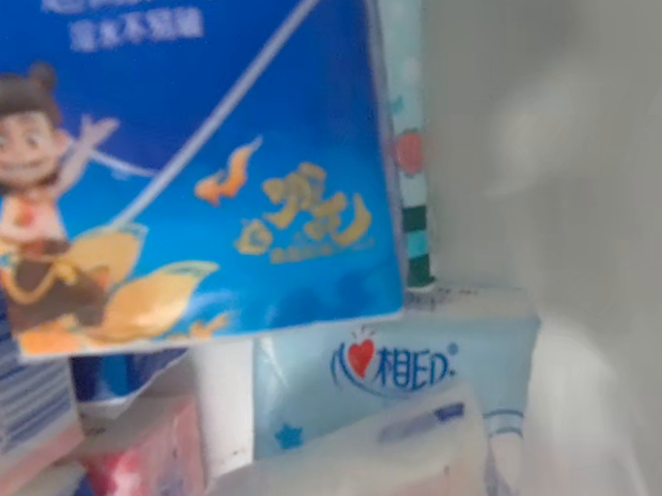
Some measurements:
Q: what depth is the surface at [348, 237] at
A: approximately 79 mm
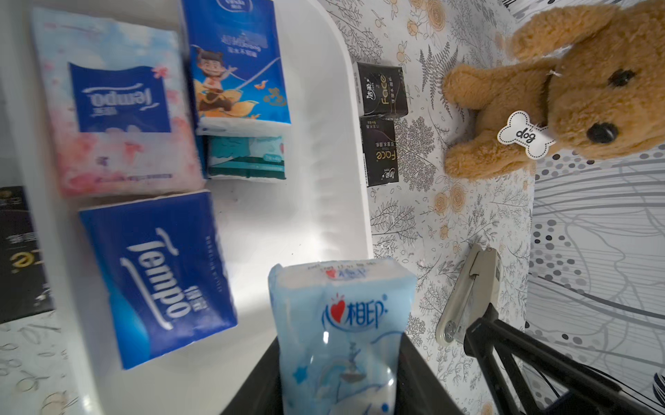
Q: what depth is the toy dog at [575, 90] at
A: approximately 218 mm
